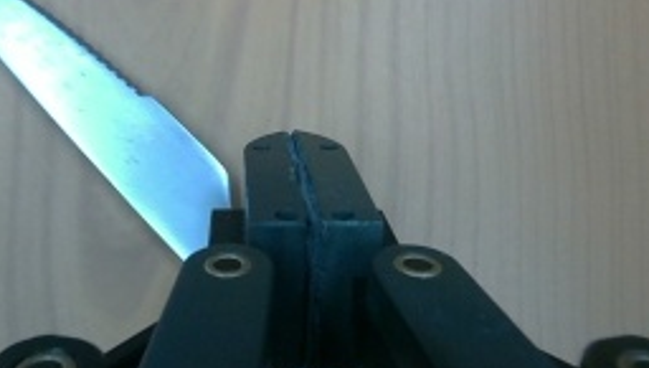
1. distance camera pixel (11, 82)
~0.120 metres
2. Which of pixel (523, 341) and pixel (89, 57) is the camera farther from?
Pixel (89, 57)
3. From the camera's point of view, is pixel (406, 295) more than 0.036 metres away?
Yep
